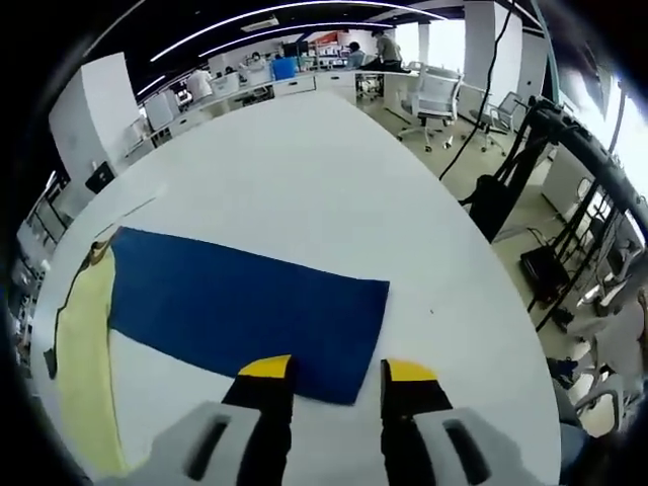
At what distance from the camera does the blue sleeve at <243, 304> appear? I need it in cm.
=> About 15.4 cm
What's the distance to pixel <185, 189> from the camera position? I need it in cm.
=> About 29.4 cm
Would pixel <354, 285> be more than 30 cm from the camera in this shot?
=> No
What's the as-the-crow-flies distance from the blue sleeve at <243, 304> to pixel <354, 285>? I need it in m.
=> About 0.087 m
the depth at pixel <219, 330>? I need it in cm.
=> About 14.1 cm
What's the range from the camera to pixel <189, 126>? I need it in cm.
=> About 147.3 cm
